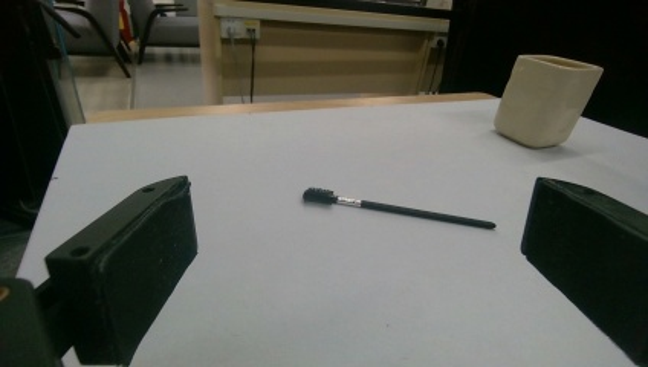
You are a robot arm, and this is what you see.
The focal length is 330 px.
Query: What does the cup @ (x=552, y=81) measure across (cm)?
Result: 10 cm
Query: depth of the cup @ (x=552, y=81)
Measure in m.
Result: 0.41 m
